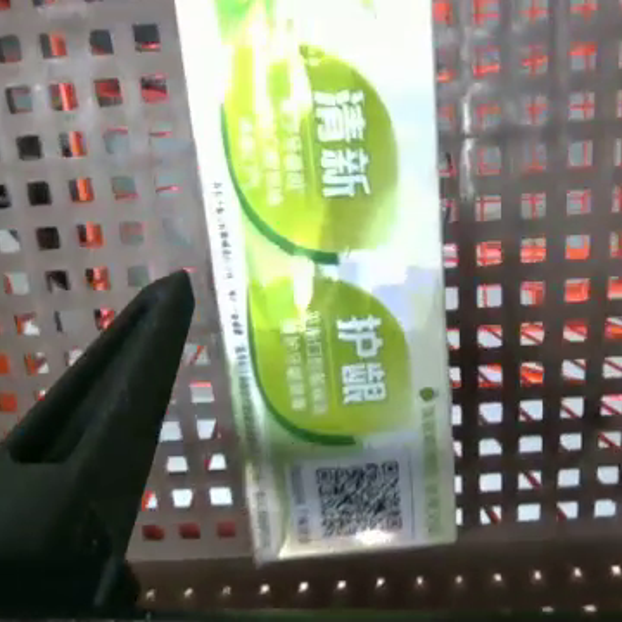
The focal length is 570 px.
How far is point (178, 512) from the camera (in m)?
0.165
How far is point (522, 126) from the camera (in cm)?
13.4
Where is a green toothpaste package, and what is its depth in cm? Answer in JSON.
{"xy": [310, 80], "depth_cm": 8.2}
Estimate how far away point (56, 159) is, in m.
0.138
